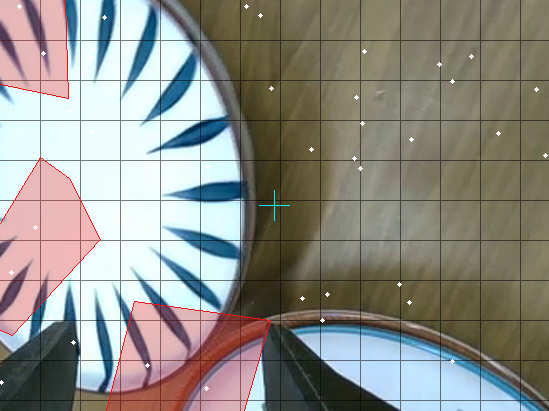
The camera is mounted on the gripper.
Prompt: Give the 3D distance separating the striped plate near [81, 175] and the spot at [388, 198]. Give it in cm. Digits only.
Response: 14.1

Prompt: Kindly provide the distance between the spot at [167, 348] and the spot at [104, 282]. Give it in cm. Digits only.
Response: 4.6

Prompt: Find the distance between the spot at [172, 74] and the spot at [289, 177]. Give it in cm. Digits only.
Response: 7.2

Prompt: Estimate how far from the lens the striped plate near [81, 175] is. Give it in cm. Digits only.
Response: 28.8

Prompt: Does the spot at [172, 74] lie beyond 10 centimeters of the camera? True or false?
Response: True

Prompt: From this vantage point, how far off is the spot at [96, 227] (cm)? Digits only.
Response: 28.9

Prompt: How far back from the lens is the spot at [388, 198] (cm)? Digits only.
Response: 27.1

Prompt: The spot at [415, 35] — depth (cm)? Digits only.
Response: 25.6

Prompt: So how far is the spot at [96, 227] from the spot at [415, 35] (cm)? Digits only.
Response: 16.2

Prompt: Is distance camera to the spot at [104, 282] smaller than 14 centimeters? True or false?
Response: False

